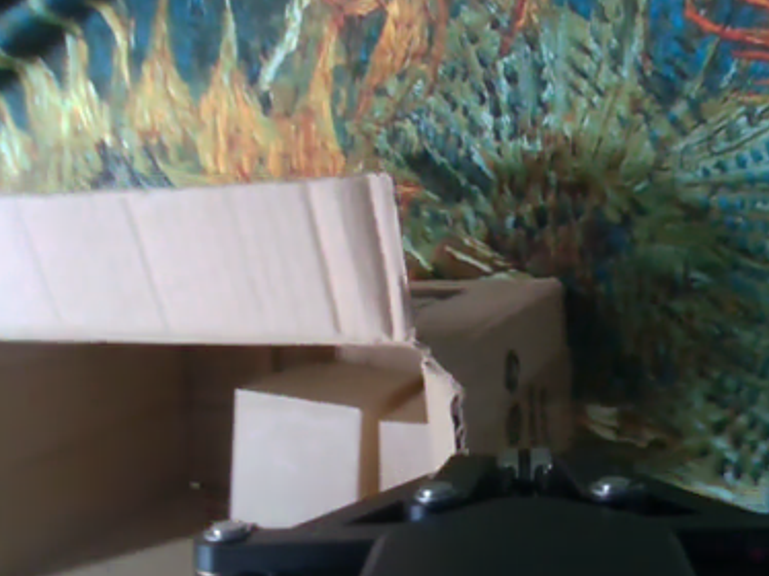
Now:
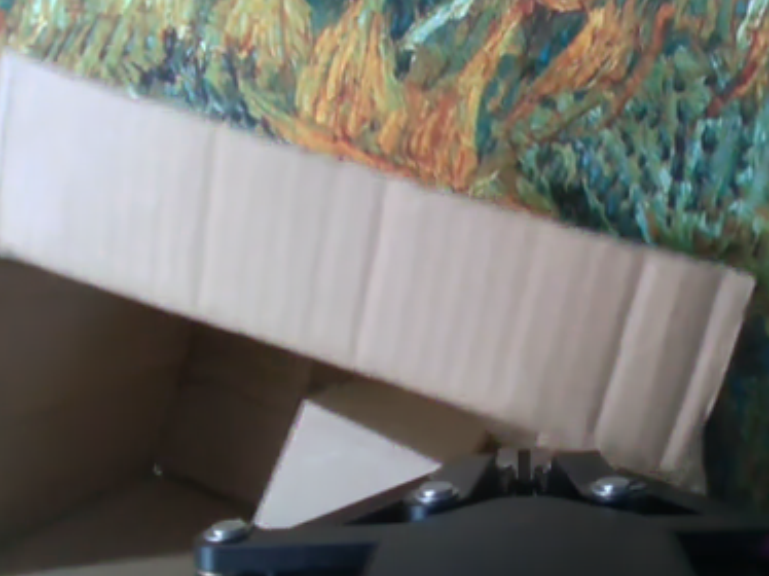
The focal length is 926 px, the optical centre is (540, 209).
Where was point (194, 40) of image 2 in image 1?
[118, 142]
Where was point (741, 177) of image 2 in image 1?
[545, 95]
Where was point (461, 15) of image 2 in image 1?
[294, 47]
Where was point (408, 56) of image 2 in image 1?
[267, 95]
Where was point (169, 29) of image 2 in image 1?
[99, 141]
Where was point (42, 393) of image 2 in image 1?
[42, 438]
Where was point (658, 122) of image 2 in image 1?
[468, 74]
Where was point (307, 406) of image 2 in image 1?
[238, 392]
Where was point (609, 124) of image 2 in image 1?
[431, 91]
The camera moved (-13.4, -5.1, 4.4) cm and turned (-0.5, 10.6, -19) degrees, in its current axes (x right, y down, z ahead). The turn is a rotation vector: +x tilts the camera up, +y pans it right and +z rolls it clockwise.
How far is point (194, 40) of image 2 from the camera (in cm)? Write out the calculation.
Match in image 1: (118, 142)
Lens distortion: small
Corrected for the turn = (118, 142) rotated by (0.5, -10.6, 19) degrees = (-55, -52)
Disparity in x = -55 - 194 = -249 px
Pixels from centre = -55 - 540 = -595 px
Depth = (focal length * move right - pixels from centre * move ahead) / disparity = (926 * (-13.4) - (-595) * 4.4) / (-249) = (-12408.4 - (-2618)) / (-249) = -9790.4 / (-249) = 39.3 cm
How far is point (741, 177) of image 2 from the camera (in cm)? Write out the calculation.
Match in image 1: (545, 95)
Lens distortion: small
Corrected for the turn = (545, 95) rotated by (0.5, -10.6, 19) degrees = (414, 65)
Disparity in x = 414 - 741 = -327 px
Pixels from centre = 414 - 540 = -126 px
Depth = (focal length * move right - pixels from centre * move ahead) / disparity = (926 * (-13.4) - (-126) * 4.4) / (-327) = (-12408.4 - (-554.4)) / (-327) = -11854 / (-327) = 36.3 cm
